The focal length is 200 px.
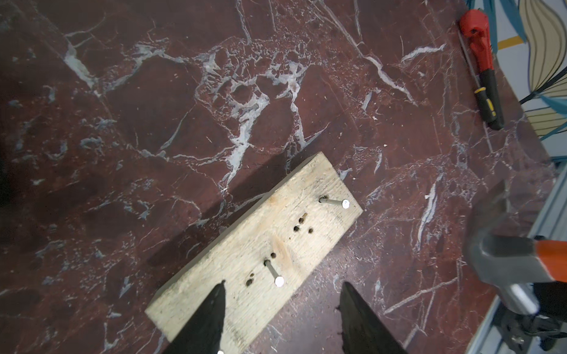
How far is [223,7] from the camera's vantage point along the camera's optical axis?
0.810 ft

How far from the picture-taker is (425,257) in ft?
0.98

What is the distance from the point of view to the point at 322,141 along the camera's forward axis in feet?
0.88

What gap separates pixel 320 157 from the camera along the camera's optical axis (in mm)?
218

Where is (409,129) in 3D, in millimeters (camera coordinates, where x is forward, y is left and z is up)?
(321, -196, 70)

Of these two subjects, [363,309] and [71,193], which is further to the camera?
[71,193]

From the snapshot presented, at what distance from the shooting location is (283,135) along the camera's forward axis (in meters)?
0.25

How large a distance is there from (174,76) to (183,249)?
0.17 m

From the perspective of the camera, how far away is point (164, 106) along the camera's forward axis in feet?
0.70

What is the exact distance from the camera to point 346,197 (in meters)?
0.22

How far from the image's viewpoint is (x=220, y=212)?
0.711ft

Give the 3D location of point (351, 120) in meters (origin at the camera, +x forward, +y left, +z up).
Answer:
(0.287, -0.094, 0.074)

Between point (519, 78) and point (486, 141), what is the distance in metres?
0.21

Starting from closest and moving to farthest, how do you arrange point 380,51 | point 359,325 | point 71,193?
point 359,325, point 71,193, point 380,51

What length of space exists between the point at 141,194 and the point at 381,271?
29.3cm

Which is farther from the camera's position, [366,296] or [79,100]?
[366,296]

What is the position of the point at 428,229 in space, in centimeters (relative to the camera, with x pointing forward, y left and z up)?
(30.7, -21.5, -7.3)

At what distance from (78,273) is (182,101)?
0.17 meters

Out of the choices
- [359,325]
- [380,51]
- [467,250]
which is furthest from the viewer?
[380,51]

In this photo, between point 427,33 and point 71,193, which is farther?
point 427,33

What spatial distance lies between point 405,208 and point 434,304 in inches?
5.13

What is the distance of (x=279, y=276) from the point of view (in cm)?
17.4

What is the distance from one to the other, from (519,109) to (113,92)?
0.71 meters
